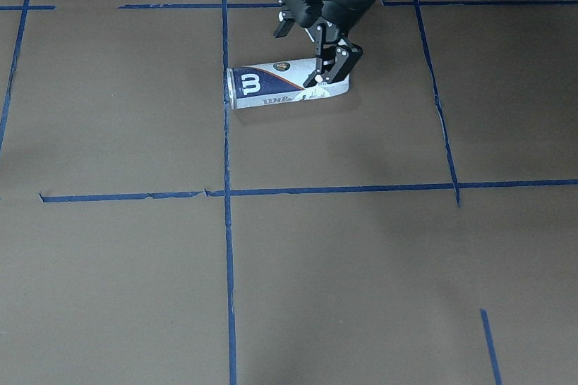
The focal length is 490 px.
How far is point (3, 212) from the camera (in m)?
0.807
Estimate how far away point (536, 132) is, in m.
0.911
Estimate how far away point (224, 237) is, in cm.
80.3
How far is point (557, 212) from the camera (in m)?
0.848
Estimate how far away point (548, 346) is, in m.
0.755
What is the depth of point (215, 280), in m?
0.774
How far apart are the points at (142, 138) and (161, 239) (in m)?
0.185
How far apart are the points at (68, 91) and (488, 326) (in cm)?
81.4
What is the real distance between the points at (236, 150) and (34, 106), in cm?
37.7
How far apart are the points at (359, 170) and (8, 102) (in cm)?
64.4
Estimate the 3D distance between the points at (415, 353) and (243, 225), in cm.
33.0
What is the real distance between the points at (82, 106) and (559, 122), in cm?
88.9
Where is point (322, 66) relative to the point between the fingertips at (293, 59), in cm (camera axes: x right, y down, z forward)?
3.4, 1.9, -6.2
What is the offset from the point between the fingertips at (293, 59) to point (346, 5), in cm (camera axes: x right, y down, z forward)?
5.4, -4.3, -13.1
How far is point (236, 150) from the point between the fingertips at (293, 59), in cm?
22.7
